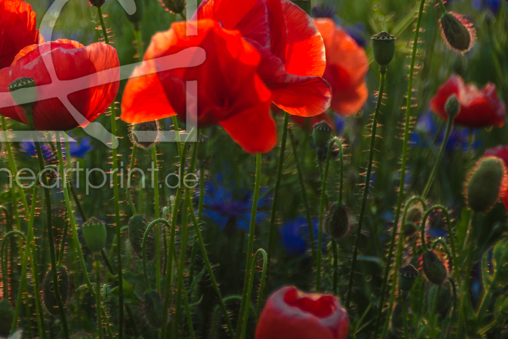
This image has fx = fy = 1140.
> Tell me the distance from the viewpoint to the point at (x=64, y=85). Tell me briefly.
The camera is 384 mm from the point at (x=64, y=85).
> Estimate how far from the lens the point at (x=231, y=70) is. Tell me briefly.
The camera is 364 mm from the point at (x=231, y=70).
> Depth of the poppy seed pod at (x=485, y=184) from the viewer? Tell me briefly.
Somewhere near 417 mm.
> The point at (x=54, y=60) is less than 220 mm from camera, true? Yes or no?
No.
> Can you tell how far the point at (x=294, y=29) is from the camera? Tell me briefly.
Roughly 399 mm.
